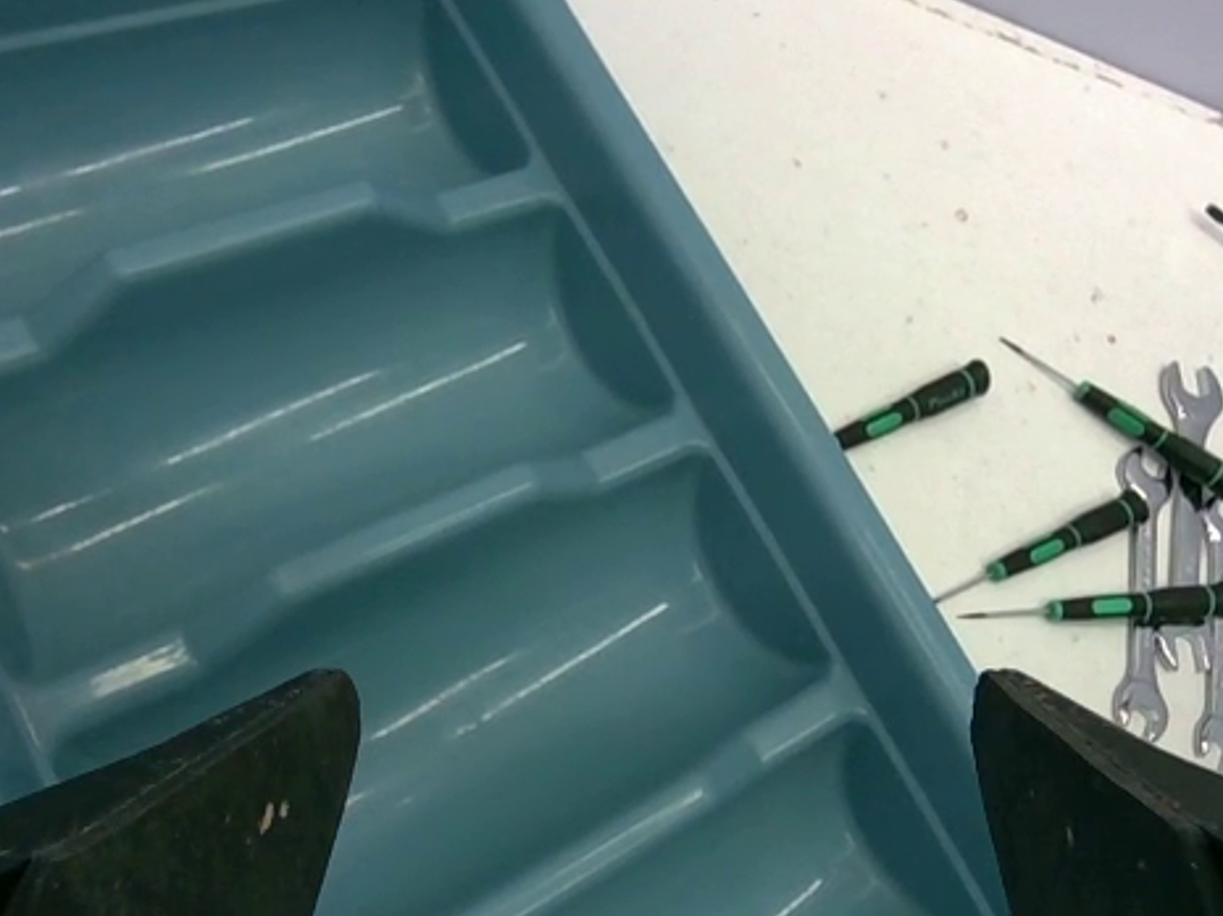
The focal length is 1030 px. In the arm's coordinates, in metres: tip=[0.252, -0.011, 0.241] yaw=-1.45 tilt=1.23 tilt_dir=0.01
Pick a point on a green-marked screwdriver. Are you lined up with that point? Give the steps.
Green-marked screwdriver: pixel (1124, 511)
Spot straight below the gripper: (478, 829)
Error right in the image ~ 0.308 m
Error up in the image ~ 0.163 m
Image right, in the arm's axes = (cos(yaw), sin(yaw)) = (cos(-1.45), sin(-1.45)) = (0.121, -0.993)
Image up, in the arm's axes = (-sin(yaw), cos(yaw)) = (0.993, 0.121)
Move = error right * image right + error up * image up = 0.308 * (0.121, -0.993) + 0.163 * (0.993, 0.121) = (0.199, -0.286) m
New position = tip + move = (0.252, -0.011) + (0.199, -0.286) = (0.451, -0.297) m
Length of the move = sqrt(0.199**2 + (-0.286)**2) = 0.348 m
Lined up (within 0.02 m)? 0.348 >= 0.02, so no
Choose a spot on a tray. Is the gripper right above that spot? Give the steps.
Tray: pixel (301, 325)
Spot straight below the gripper: (478, 829)
Error right in the image ~ -0.081 m
Error up in the image ~ 0.180 m
Image right, in the arm's axes = (cos(yaw), sin(yaw)) = (cos(-1.45), sin(-1.45)) = (0.121, -0.993)
Image up, in the arm's axes = (-sin(yaw), cos(yaw)) = (0.993, 0.121)
Move = error right * image right + error up * image up = -0.081 * (0.121, -0.993) + 0.180 * (0.993, 0.121) = (0.169, 0.102) m
New position = tip + move = (0.252, -0.011) + (0.169, 0.102) = (0.421, 0.091) m
Length of the move = sqrt(0.169**2 + 0.102**2) = 0.197 m
Lined up (within 0.02 m)? 0.197 >= 0.02, so no
